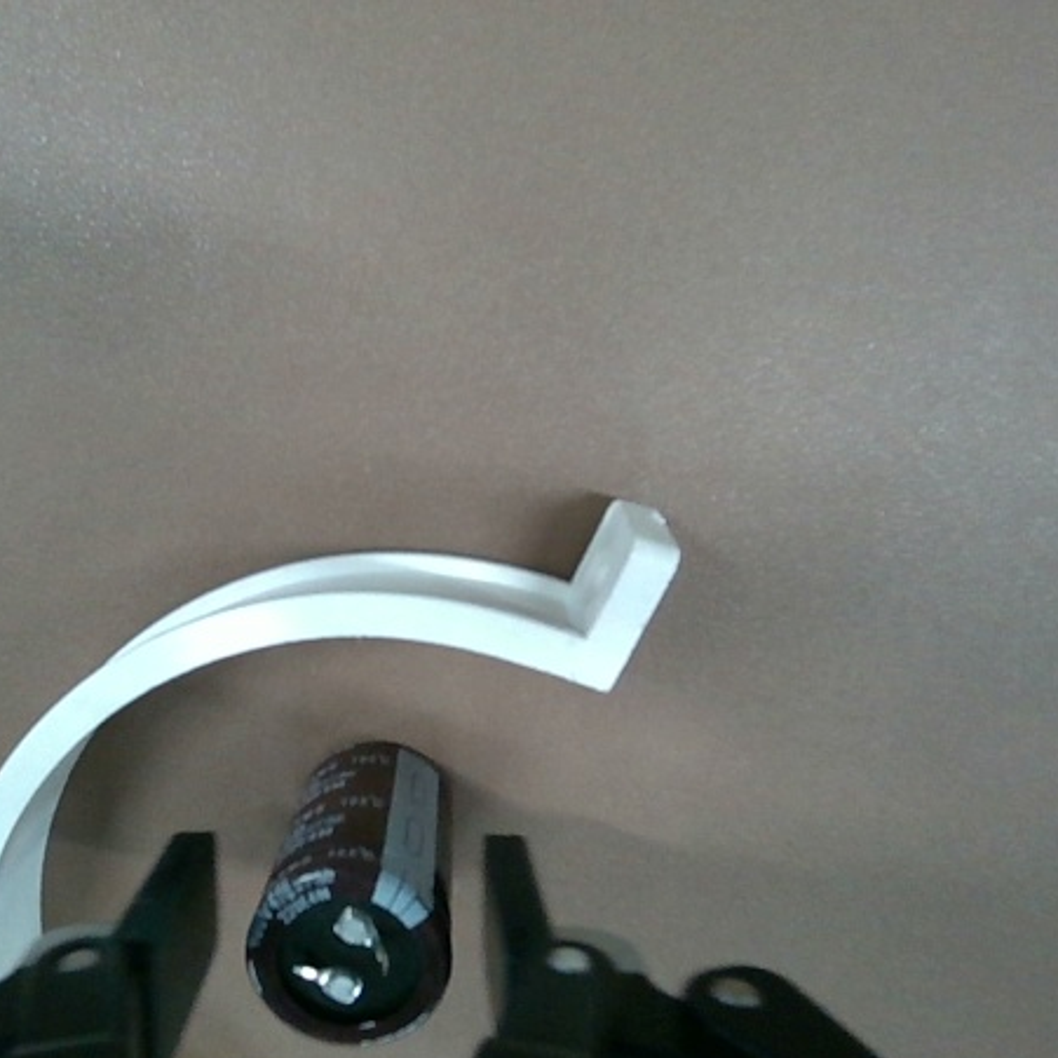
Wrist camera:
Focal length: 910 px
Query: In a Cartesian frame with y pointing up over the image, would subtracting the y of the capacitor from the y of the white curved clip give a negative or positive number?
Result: Positive
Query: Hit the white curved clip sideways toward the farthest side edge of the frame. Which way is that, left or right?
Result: Right
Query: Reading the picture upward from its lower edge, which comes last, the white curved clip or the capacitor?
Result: The white curved clip
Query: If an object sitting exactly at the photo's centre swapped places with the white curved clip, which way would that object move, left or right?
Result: Left
